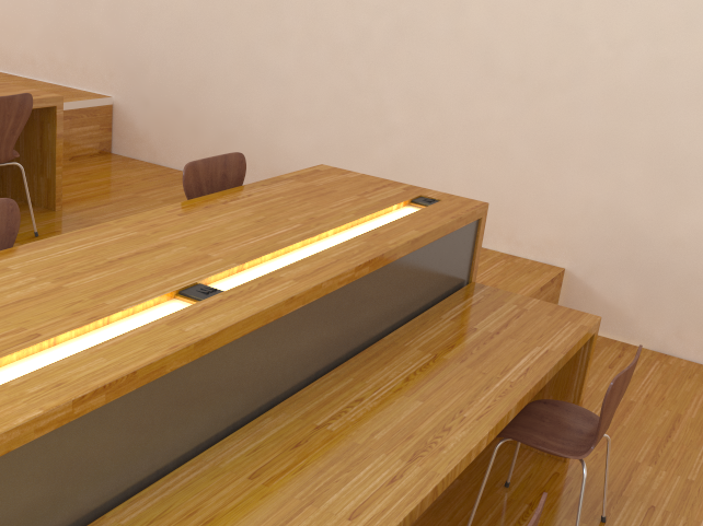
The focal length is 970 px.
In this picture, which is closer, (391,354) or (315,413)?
(315,413)

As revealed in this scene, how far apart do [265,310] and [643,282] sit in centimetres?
308

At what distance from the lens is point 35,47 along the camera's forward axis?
6644 millimetres

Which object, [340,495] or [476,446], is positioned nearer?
[340,495]

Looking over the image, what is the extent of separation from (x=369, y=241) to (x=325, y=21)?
276 cm

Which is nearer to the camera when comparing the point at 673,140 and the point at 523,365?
the point at 523,365

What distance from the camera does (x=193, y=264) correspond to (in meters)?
2.71

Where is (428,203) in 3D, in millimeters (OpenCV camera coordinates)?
(292, -223, 3703)

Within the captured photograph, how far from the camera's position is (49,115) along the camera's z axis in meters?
4.97

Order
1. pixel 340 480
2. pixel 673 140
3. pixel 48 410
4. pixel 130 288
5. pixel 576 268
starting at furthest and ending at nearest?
pixel 576 268, pixel 673 140, pixel 130 288, pixel 340 480, pixel 48 410

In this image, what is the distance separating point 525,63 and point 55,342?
351 centimetres

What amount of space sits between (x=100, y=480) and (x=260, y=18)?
417cm

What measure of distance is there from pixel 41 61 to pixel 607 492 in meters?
4.87

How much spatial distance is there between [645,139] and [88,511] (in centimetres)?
365

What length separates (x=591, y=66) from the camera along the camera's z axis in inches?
193

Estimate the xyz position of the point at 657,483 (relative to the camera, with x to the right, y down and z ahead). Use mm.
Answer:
(1170, 847, 3708)

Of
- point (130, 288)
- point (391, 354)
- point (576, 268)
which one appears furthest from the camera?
point (576, 268)

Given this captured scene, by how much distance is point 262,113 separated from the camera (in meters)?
5.89

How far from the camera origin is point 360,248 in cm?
303

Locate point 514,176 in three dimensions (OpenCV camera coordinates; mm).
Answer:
(865, -459, 5218)

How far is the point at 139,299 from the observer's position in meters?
2.41

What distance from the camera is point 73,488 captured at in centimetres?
196

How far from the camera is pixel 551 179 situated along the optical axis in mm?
5127
